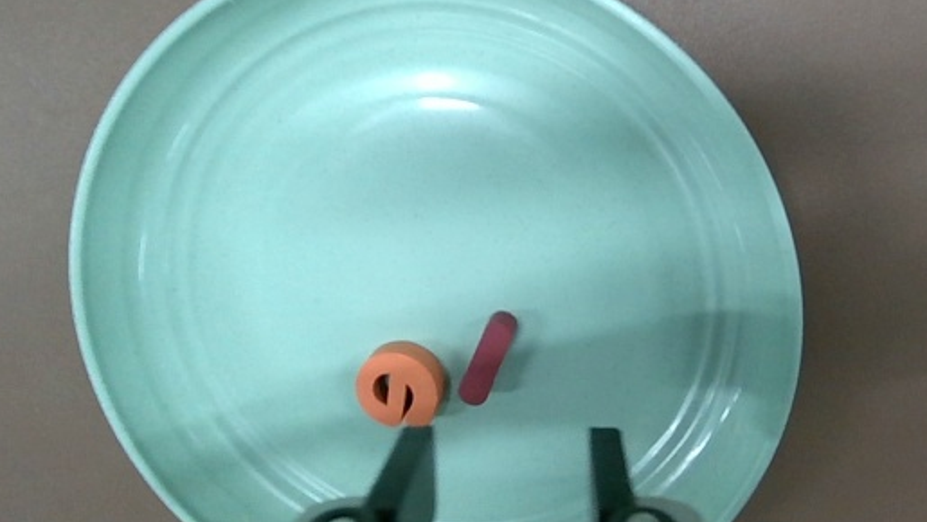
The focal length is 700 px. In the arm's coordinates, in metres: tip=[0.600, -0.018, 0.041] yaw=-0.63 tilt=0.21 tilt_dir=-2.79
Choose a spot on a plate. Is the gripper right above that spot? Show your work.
Plate: pixel (393, 139)
Spot straight below the gripper: (534, 375)
Gap right in the image ≈ -0.038 m
Gap up in the image ≈ 0.070 m
Image right, in the arm's axes = (cos(yaw), sin(yaw)) = (cos(-0.63), sin(-0.63)) = (0.808, -0.589)
Image up, in the arm's axes = (-sin(yaw), cos(yaw)) = (0.589, 0.808)
Move = gap right * image right + gap up * image up = -0.038 * (0.808, -0.589) + 0.070 * (0.589, 0.808) = (0.011, 0.079) m
Target = tip + move = (0.600, -0.018) + (0.011, 0.079) = (0.611, 0.061) m
Distance to move = sqrt(0.011^2 + 0.079^2) = 0.080 m
Lined up (within 0.02 m)? 0.080 >= 0.02, so no
